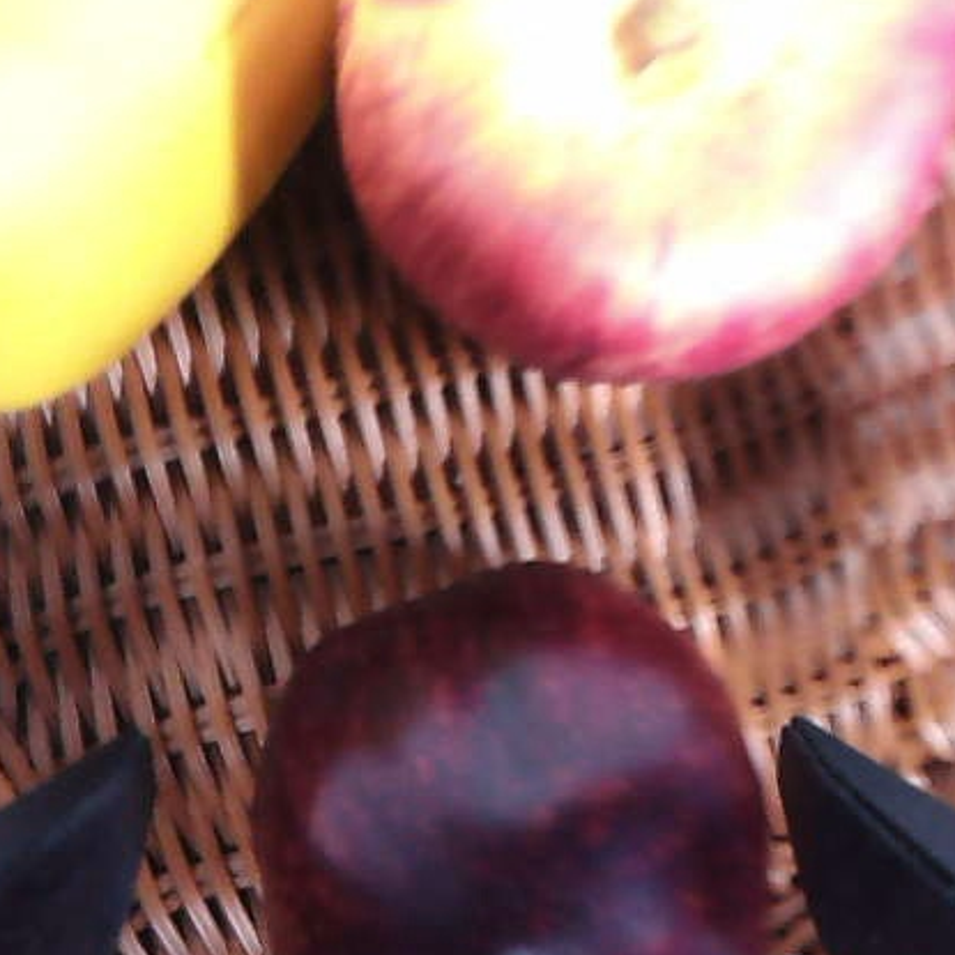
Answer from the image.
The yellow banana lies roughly 0.077 m from the fingertips.
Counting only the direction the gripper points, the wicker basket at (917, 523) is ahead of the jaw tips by 0.038 m.
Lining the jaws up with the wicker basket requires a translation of 0.064 m to the right and 0.014 m up.
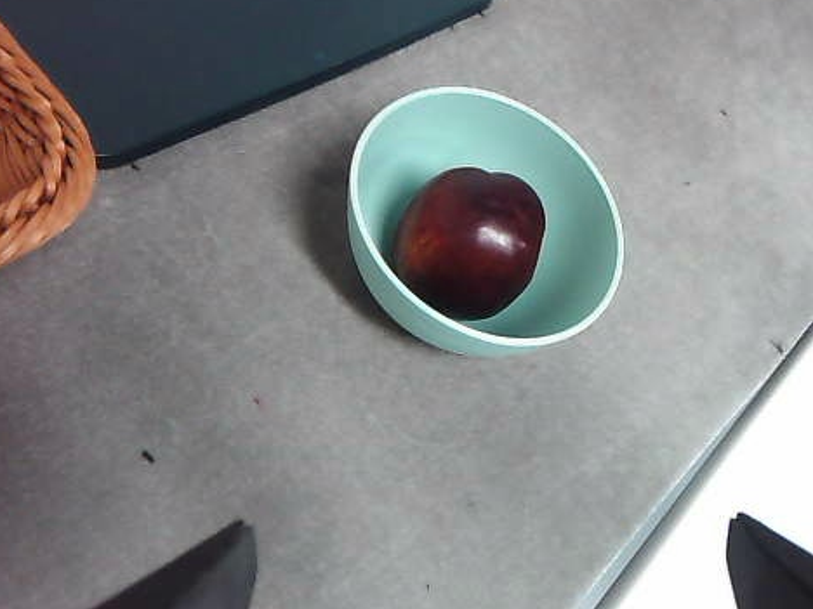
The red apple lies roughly 0.205 m from the fingertips.
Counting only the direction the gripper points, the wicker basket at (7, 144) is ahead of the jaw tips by 0.161 m.
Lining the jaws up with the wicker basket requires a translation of 0.160 m to the left and 0.043 m up.
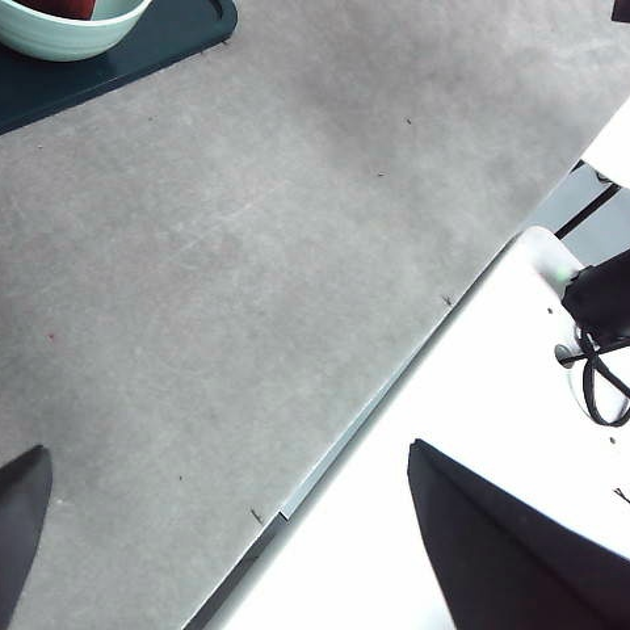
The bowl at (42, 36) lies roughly 0.277 m from the fingertips.
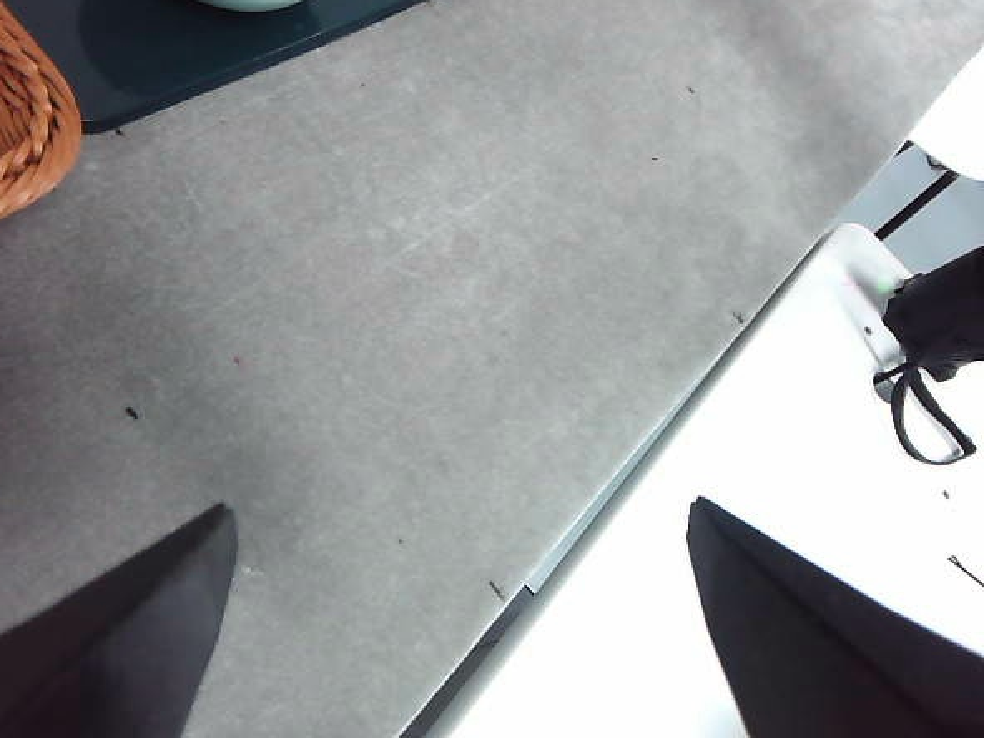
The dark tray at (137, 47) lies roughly 0.300 m from the fingertips.
